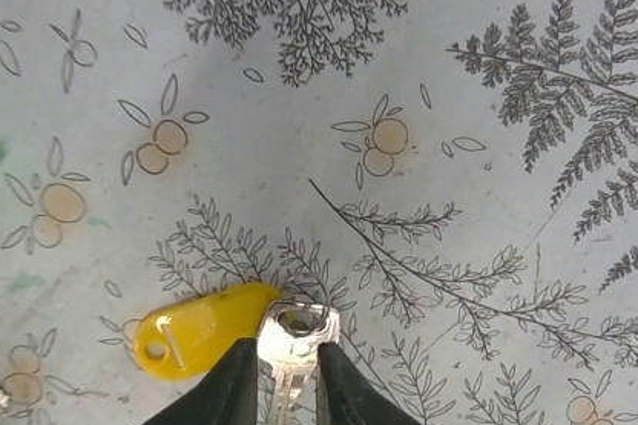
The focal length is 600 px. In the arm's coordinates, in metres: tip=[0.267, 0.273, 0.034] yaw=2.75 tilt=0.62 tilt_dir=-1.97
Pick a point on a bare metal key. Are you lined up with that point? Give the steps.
Bare metal key: pixel (289, 342)
Going straight down, the gripper lands at: (287, 321)
Offset right in the image ≈ 0.000 m
Offset up in the image ≈ -0.006 m
Image right, in the arm's axes = (cos(yaw), sin(yaw)) = (cos(2.75), sin(2.75)) = (-0.924, 0.382)
Image up, in the arm's axes = (-sin(yaw), cos(yaw)) = (-0.382, -0.924)
Move = offset right × image right + offset up × image up = 0.000 × (-0.924, 0.382) + (-0.006) × (-0.382, -0.924) = (0.002, 0.006) m
New position = tip + move = (0.267, 0.273) + (0.002, 0.006) = (0.269, 0.279) m
Distance to move = √(0.002² + 0.006²) = 0.006 m
Lined up (within 0.02 m)? 0.006 < 0.02, so yes
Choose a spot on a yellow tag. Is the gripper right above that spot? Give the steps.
Yellow tag: pixel (183, 338)
Going straight down, the gripper lands at: (287, 321)
Offset right in the image ≈ -0.031 m
Offset up in the image ≈ -0.005 m
Image right, in the arm's axes = (cos(yaw), sin(yaw)) = (cos(2.75), sin(2.75)) = (-0.924, 0.382)
Image up, in the arm's axes = (-sin(yaw), cos(yaw)) = (-0.382, -0.924)
Move = offset right × image right + offset up × image up = -0.031 × (-0.924, 0.382) + (-0.005) × (-0.382, -0.924) = (0.031, -0.007) m
New position = tip + move = (0.267, 0.273) + (0.031, -0.007) = (0.298, 0.266) m
Distance to move = √(0.031² + (-0.007)²) = 0.032 m
Lined up (within 0.02 m)? 0.032 ≥ 0.02, so no
